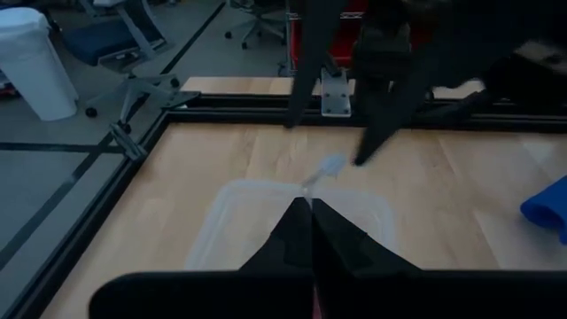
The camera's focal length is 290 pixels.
In this image, the depth of the spot at (500, 181) is roughly 40 centimeters.
In this image, the depth of the spot at (210, 220) is roughly 34 centimeters.
In this image, the depth of the spot at (510, 15) is roughly 10 centimeters.
In this image, the depth of the spot at (166, 46) is roughly 182 centimeters.
